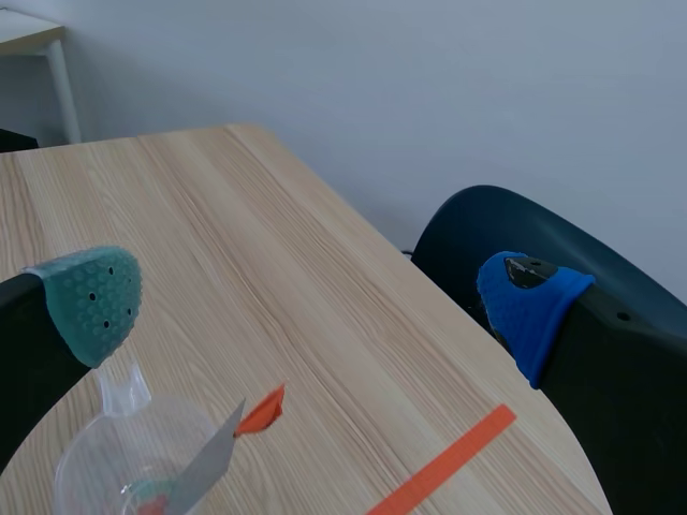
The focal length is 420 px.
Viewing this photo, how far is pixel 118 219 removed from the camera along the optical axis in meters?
0.542

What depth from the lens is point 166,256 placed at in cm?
51.0

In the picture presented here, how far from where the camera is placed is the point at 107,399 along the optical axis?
0.288 metres

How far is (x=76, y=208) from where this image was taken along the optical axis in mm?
542

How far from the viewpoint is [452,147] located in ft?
3.223

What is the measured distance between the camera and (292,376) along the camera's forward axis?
0.423 meters

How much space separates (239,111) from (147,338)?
0.815m

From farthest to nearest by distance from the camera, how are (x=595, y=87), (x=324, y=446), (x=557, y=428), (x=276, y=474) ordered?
(x=595, y=87) → (x=557, y=428) → (x=324, y=446) → (x=276, y=474)

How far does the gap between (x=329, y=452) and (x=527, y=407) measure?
0.223 meters

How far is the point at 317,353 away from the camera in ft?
1.473

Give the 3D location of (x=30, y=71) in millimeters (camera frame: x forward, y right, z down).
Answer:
(1166, -901, -519)

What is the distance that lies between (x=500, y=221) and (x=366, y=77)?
50.2 centimetres

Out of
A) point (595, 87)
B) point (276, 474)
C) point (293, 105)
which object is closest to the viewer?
point (276, 474)

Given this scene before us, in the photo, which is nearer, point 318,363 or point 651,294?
point 318,363

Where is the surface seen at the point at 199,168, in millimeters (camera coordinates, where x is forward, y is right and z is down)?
(663, -240, -137)

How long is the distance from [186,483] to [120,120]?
4.099ft

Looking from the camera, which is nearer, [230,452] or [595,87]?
[230,452]

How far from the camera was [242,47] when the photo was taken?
0.988 m

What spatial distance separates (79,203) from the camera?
0.551 metres

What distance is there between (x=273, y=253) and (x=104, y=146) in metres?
0.353

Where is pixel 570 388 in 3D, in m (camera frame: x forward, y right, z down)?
(0.087, 0.046, 0.028)

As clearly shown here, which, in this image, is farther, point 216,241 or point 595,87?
point 595,87

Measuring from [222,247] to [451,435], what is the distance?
34.9cm
